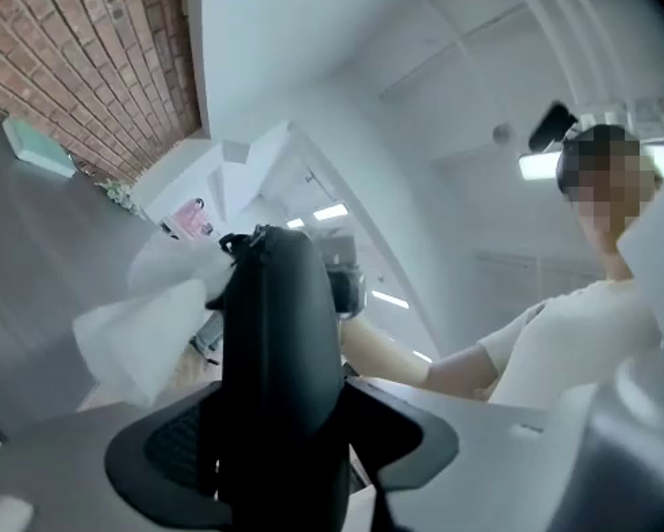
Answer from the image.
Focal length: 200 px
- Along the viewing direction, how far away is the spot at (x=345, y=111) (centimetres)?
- 175 cm
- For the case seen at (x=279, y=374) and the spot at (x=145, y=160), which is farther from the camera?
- the spot at (x=145, y=160)
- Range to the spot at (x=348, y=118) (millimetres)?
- 1772 mm
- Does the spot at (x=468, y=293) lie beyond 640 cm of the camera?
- nope
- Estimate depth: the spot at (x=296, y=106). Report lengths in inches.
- 60 in
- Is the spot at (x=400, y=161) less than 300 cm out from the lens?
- yep
